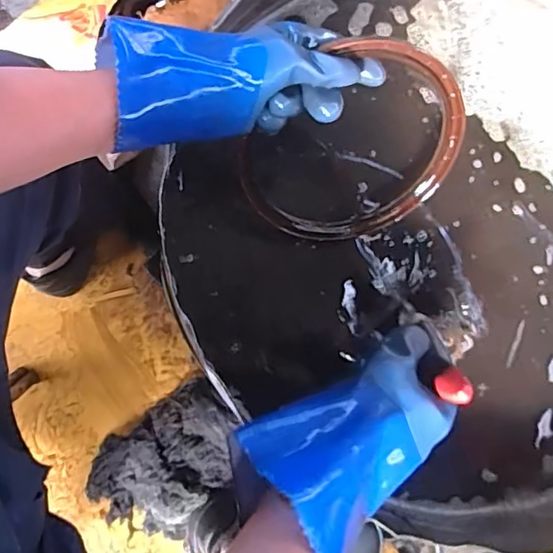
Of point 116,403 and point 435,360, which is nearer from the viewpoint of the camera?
point 435,360

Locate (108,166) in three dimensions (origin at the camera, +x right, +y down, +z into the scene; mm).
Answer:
(-205, -135, 619)

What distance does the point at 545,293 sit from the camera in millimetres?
604

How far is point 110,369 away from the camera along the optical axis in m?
0.822

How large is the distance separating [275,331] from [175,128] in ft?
0.885

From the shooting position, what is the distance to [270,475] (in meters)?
0.382

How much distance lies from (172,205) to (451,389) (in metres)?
0.290

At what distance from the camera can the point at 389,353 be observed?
45.8cm

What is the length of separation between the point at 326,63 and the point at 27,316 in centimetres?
62.5

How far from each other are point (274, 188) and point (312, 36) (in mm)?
204

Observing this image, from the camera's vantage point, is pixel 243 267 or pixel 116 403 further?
pixel 116 403

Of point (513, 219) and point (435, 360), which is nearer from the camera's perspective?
point (435, 360)

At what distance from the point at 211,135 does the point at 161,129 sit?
4.1cm

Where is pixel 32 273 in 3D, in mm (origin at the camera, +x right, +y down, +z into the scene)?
(-329, -5, 694)

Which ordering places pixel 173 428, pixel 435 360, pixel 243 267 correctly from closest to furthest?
pixel 435 360, pixel 243 267, pixel 173 428

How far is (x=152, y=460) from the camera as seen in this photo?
2.618ft

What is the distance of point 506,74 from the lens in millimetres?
599

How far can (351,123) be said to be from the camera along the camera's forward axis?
22.00 inches

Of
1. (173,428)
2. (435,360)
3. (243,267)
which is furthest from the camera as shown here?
(173,428)

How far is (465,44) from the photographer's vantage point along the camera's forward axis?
1.945 ft

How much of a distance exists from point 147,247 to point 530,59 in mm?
561

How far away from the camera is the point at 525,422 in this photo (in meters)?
0.603

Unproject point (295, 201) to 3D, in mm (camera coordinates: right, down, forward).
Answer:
(17, -85, 581)
